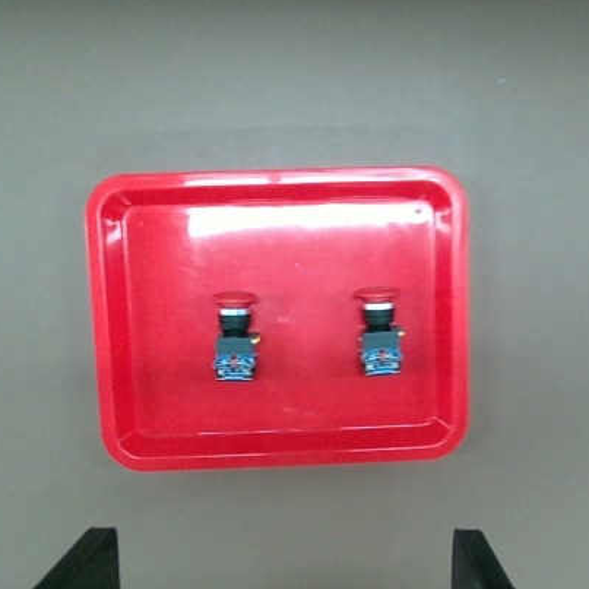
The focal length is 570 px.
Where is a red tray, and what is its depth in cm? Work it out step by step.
Location: (294, 237)
Endpoints: (94, 324), (467, 310)
Span in pixels = sqrt((467 - 94)^2 + (324 - 310)^2) = 373 px
Actual span ≈ 32.9 cm
Distance = focal length * actual span / span in pixels = 570 * 32.9 / 373 = 50.3 cm
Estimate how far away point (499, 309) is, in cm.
53.7
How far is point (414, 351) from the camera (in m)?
0.537
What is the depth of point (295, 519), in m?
0.551
